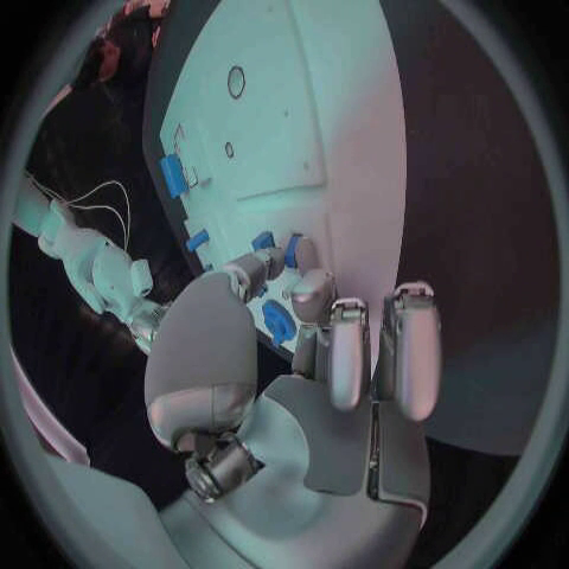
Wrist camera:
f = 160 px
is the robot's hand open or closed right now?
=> it's partly closed, with the thumb and a finger brought close together.
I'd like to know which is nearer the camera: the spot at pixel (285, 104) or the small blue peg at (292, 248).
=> The spot at pixel (285, 104).
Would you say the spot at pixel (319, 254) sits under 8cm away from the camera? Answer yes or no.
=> No.
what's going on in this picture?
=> a grey robot hand is reaching over a pale panel with several small blue parts on it, with another robotic arm or hand off to the left.
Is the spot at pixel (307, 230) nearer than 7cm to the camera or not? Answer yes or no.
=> No.
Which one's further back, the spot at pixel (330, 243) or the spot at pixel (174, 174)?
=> The spot at pixel (174, 174).
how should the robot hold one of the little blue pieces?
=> gently, with a fingertip pinch
